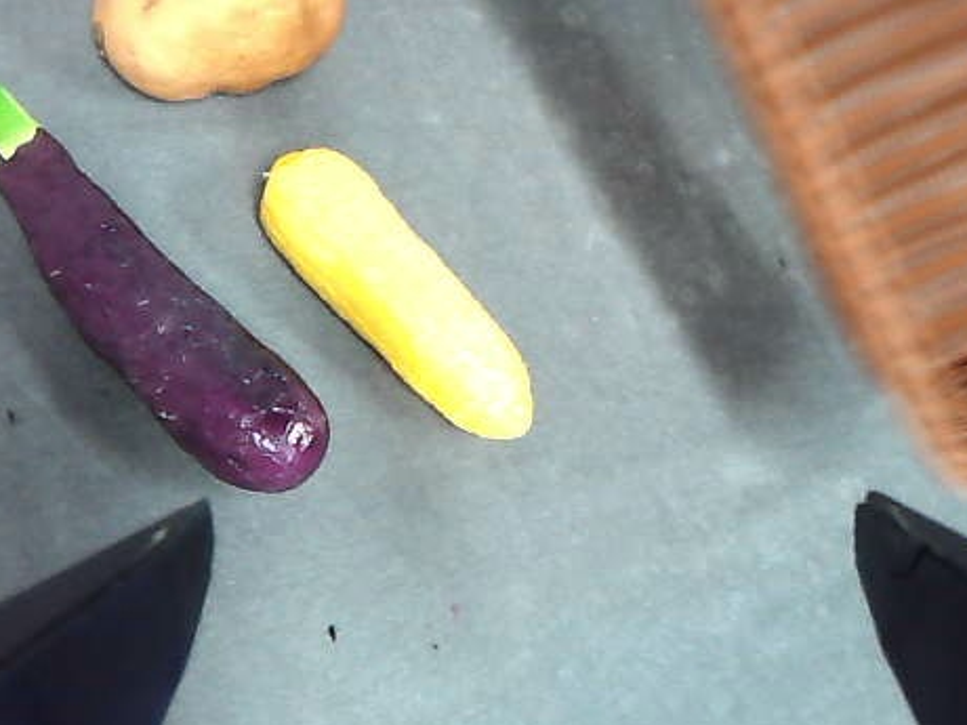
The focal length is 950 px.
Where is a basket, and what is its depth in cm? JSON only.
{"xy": [942, 125], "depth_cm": 38.5}
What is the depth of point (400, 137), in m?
0.415
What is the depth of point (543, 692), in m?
0.333
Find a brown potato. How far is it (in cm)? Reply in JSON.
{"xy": [221, 7], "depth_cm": 35.0}
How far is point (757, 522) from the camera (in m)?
0.397
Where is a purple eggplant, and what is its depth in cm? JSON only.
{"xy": [154, 314], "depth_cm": 30.6}
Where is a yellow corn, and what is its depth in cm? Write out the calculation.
Position in the image: (398, 295)
Edges: (276, 160), (519, 436)
Size in pixels = sqrt((519 - 276)**2 + (436 - 160)**2) = 368 px
Physical size ~ 13.6 cm
Depth = focal length * physical size / size in pixels = 950 * 13.6 / 368 = 35.1 cm
